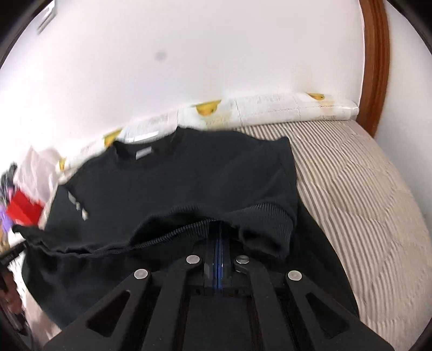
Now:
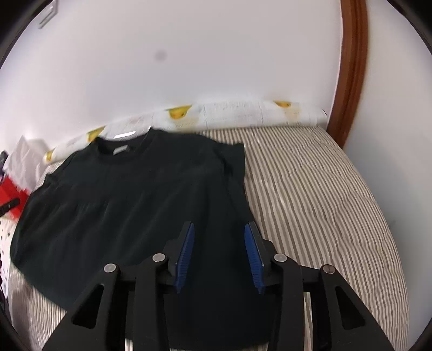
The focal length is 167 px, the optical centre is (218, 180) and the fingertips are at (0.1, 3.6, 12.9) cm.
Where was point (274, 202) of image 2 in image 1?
[329, 204]
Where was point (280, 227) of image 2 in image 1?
[339, 232]
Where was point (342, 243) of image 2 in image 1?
[392, 242]
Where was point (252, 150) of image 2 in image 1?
[294, 146]
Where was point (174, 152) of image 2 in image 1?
[210, 153]
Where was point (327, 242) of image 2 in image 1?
[381, 243]
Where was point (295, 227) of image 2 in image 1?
[353, 232]
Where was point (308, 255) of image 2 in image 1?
[366, 258]
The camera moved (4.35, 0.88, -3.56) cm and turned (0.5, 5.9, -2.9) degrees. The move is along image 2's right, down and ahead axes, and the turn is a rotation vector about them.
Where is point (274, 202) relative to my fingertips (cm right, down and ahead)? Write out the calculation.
In image 1: (329, 204)
Lens distortion: too large to triangulate
Estimated depth ≈ 23.3 cm
Right of the camera ≈ 8.2 cm
Down from the camera ≈ 3.1 cm
From the fingertips = (right, down, depth) − fingertips = (8.2, 3.1, 23.3) − (0.1, 3.6, 12.9) = (8.1, -0.5, 10.4) cm
Between the fingers? no
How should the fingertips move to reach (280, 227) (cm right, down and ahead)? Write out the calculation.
In image 1: (339, 232)
Lens distortion: too large to triangulate
Estimated depth ≈ 20.3 cm
Right of the camera ≈ 8.1 cm
Down from the camera ≈ 6.2 cm
From the fingertips = (right, down, depth) − fingertips = (8.1, 6.2, 20.3) − (0.1, 3.6, 12.9) = (8.0, 2.6, 7.4) cm
Between the fingers? no
